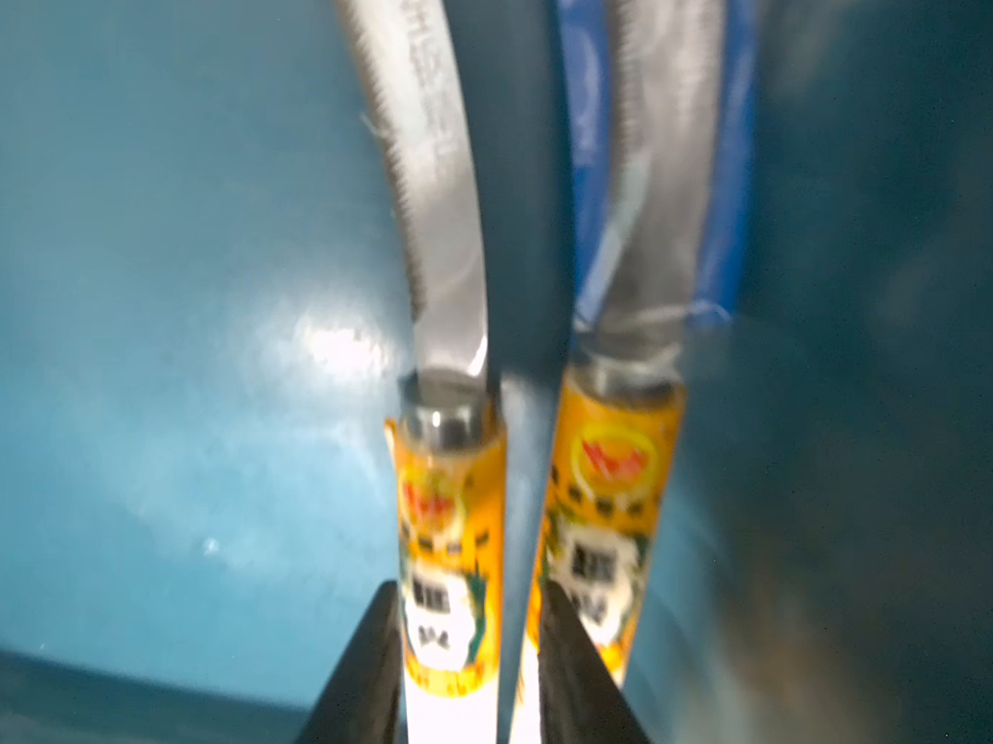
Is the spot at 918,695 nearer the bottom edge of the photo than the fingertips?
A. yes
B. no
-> A.
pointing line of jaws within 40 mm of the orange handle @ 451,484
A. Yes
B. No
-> A.
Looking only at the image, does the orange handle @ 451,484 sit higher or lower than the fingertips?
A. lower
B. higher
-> B.
